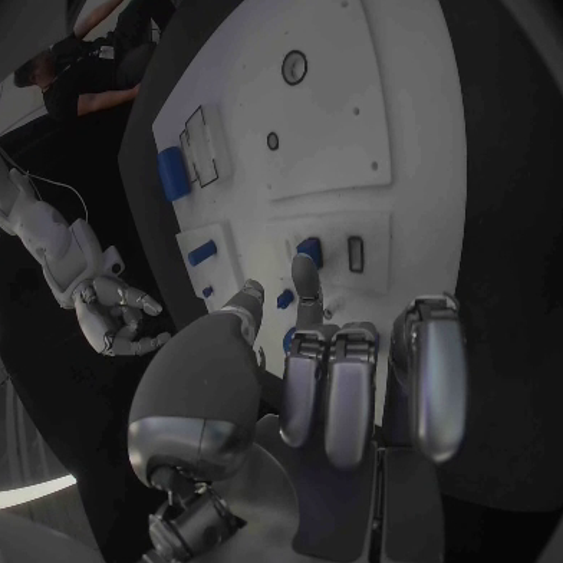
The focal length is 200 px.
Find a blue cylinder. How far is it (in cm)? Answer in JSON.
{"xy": [171, 168], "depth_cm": 22.5}
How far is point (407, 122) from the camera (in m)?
0.085
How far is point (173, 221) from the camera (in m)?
0.351
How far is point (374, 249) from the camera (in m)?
0.131
